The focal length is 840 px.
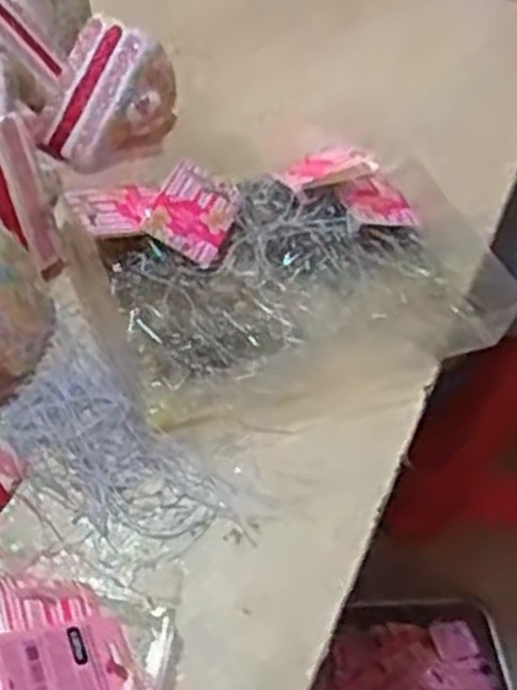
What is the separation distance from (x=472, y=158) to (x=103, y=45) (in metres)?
0.241

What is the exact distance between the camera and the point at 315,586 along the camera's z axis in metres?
0.371

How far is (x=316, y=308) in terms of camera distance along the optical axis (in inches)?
18.80

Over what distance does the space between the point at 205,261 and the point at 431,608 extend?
764 mm

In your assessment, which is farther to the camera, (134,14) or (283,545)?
(134,14)

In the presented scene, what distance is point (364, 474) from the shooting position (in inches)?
16.24

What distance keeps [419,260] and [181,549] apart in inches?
8.93

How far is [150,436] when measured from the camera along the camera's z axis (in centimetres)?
40.6

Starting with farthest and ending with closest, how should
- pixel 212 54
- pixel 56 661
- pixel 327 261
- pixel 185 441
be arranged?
1. pixel 212 54
2. pixel 327 261
3. pixel 185 441
4. pixel 56 661

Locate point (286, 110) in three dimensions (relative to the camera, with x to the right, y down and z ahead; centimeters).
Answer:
(1.6, -15.7, 58.5)

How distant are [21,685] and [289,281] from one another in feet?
0.883

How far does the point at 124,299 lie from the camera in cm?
45.5

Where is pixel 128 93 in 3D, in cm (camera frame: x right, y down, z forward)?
(-8.0, -15.2, 51.4)

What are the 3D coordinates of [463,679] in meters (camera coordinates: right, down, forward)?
(0.244, 0.403, 1.023)

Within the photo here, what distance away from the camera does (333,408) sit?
0.436 meters

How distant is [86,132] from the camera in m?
0.517

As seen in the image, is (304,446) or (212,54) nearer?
(304,446)

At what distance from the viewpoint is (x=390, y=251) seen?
0.501m

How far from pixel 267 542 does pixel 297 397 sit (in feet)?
0.270

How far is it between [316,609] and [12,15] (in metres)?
0.420

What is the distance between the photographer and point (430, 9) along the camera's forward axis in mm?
700

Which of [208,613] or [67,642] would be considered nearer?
[67,642]

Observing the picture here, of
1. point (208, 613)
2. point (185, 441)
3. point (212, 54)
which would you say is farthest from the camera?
point (212, 54)
